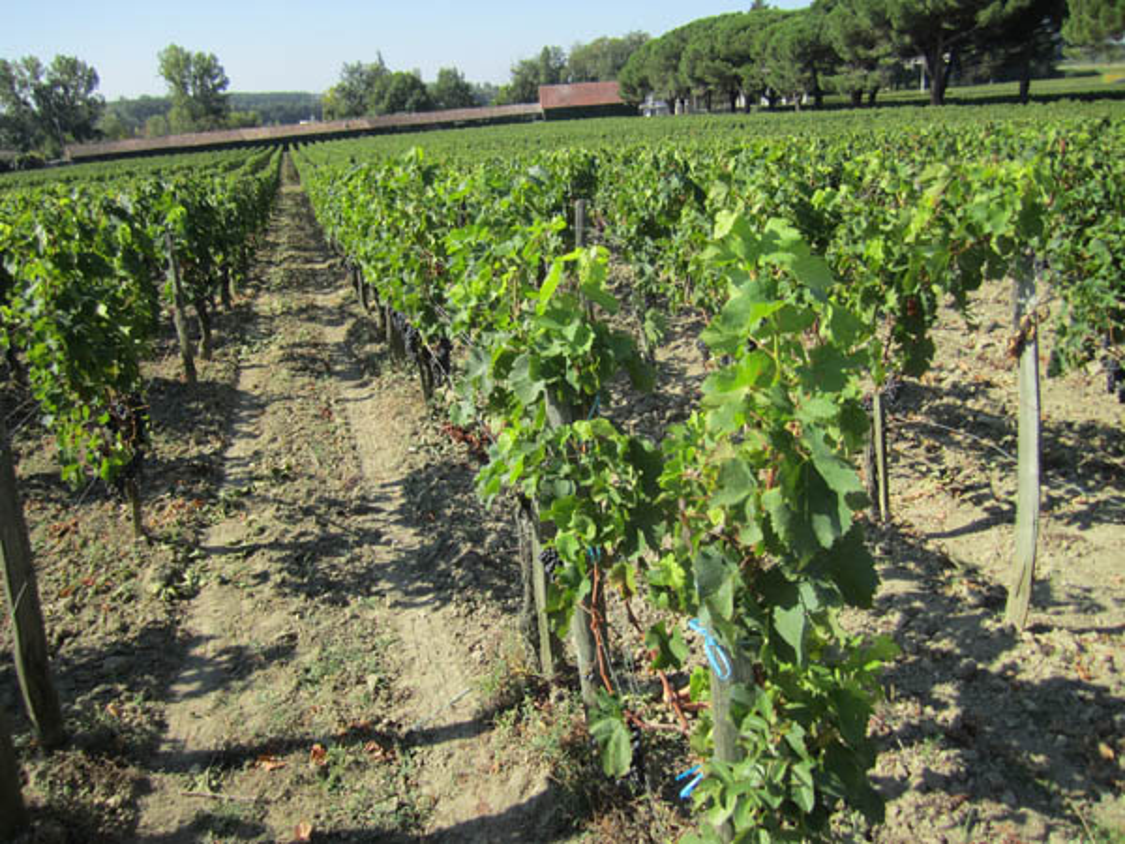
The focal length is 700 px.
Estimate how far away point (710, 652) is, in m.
1.94
